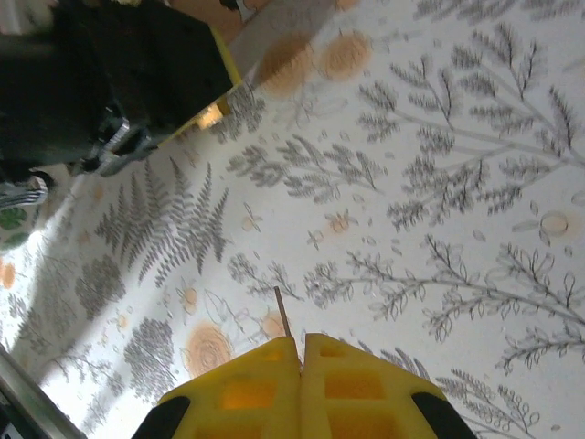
Quick one: depth of the key at pixel x=284, y=316? [centimetres] No need to be exact.
20 centimeters

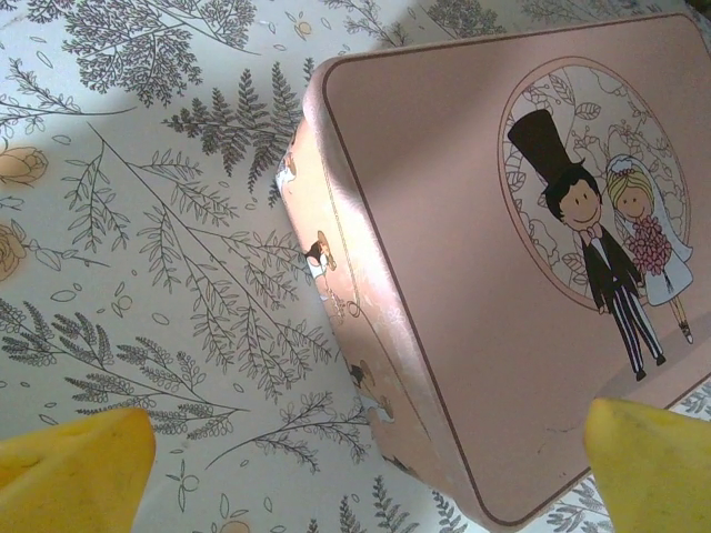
Quick one: depth of the pink tin at pixel x=500, y=279? [centimetres] No need to be exact.
16 centimeters

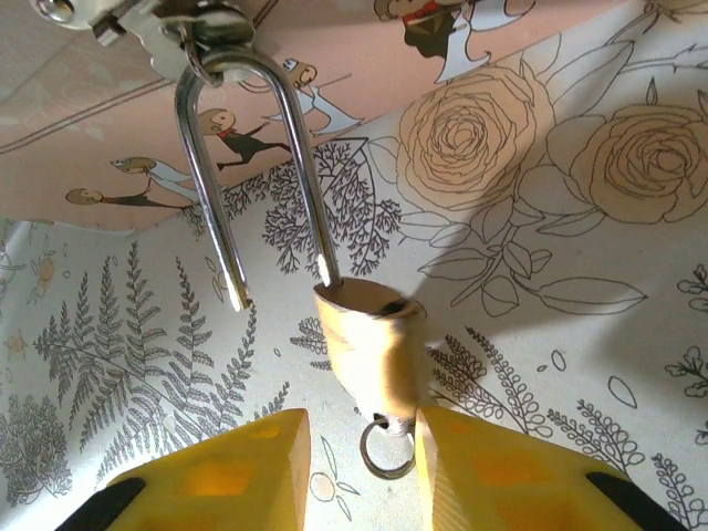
Quick one: depth of the brass padlock at pixel x=371, y=344? [centimetres] No need to be exact.
9 centimeters

